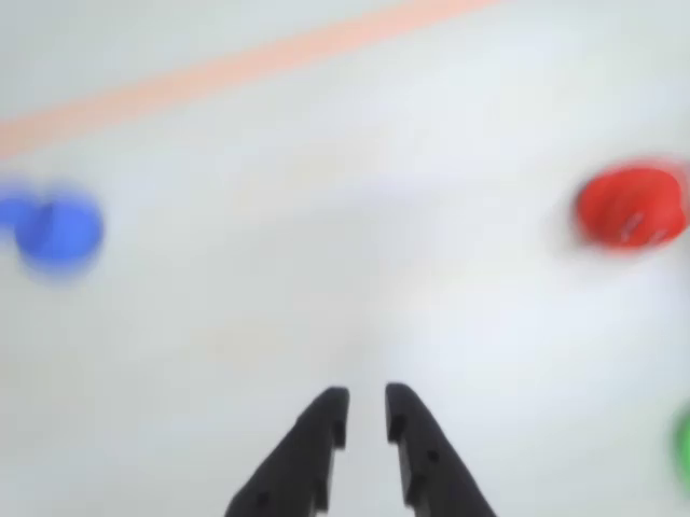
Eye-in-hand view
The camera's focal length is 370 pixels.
<question>Tell me if point 188,403 is beyond 20 inches from the camera.</question>
<answer>No</answer>
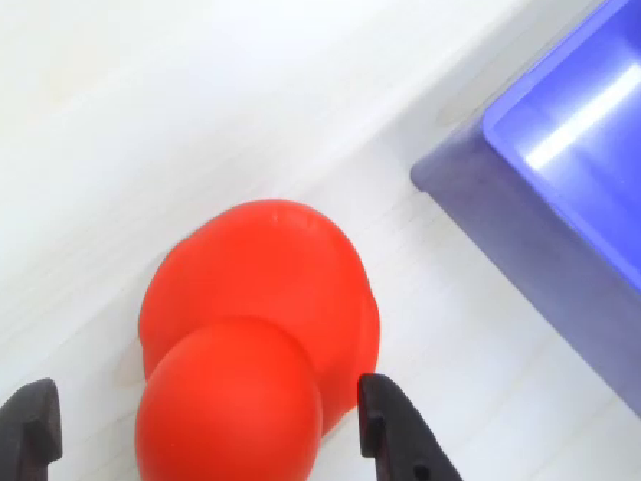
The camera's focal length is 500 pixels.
<question>Tell me if point 62,121 is beyond 5.1 inches from the camera.</question>
<answer>No</answer>
